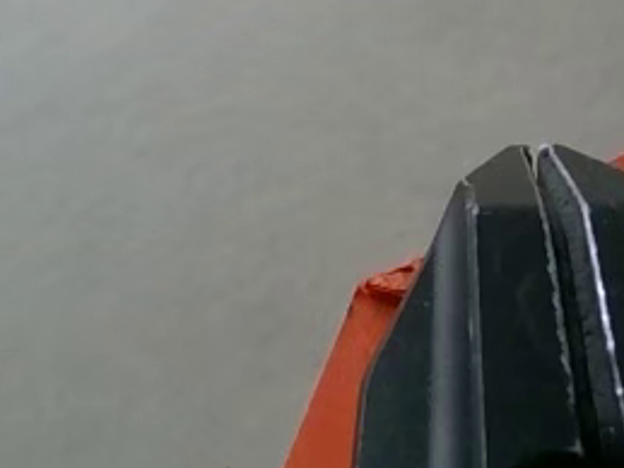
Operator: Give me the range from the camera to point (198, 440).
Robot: 9.8 centimeters
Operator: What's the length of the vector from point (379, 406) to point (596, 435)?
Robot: 1.6 centimeters
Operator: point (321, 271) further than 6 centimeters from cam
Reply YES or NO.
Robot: YES
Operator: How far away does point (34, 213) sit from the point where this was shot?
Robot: 11.6 centimeters
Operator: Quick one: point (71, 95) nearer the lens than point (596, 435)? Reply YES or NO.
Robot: NO
